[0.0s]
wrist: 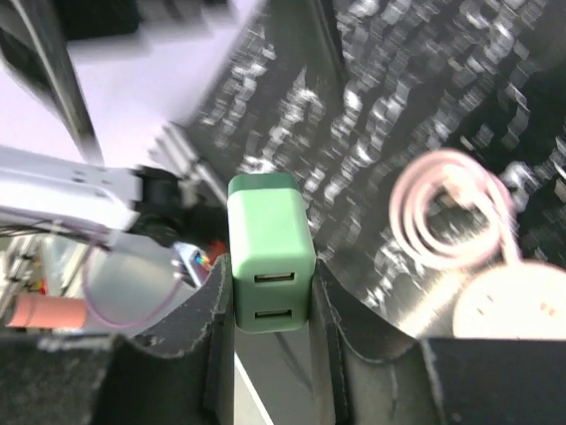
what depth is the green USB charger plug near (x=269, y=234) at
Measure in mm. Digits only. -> 123
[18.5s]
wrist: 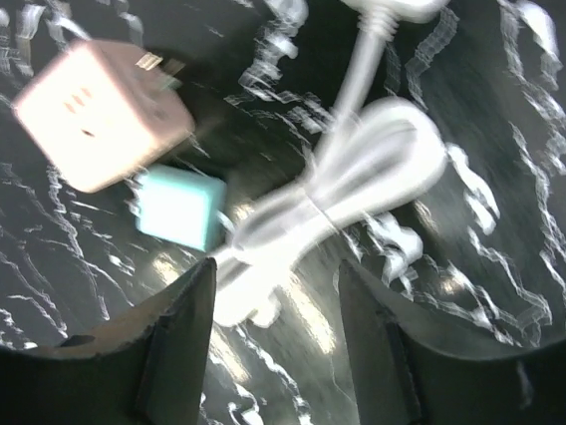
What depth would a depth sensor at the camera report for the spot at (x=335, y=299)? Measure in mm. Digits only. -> 258
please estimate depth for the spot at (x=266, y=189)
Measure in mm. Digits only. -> 242
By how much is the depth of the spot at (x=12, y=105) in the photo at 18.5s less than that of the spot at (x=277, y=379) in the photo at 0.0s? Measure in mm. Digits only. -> 187
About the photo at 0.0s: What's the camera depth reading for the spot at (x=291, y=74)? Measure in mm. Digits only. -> 566
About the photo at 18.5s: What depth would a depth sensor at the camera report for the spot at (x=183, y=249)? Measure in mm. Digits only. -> 268
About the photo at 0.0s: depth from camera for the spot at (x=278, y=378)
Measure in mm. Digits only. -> 443
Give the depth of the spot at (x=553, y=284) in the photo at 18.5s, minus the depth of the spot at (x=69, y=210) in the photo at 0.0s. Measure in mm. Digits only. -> -212
